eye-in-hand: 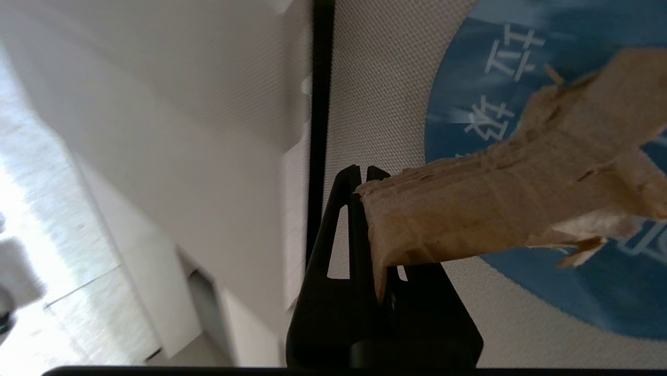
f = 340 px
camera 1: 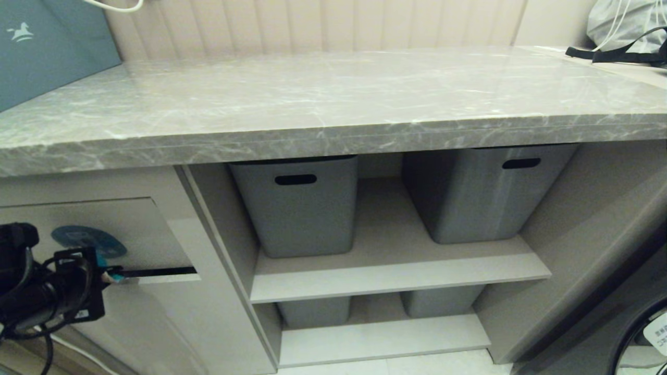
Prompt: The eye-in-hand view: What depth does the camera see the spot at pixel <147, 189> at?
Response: 31.1 cm.

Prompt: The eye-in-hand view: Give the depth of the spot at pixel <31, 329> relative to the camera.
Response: 62.2 cm.

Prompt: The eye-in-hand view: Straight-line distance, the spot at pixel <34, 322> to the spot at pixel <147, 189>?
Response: 54.6 cm.

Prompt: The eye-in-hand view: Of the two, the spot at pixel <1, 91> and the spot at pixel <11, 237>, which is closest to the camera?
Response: The spot at pixel <1, 91>.

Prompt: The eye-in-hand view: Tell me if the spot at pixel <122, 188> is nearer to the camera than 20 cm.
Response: No.

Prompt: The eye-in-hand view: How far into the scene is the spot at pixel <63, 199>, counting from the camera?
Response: 56.5 cm.

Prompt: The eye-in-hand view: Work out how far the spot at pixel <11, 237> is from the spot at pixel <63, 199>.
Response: 9.0 cm.

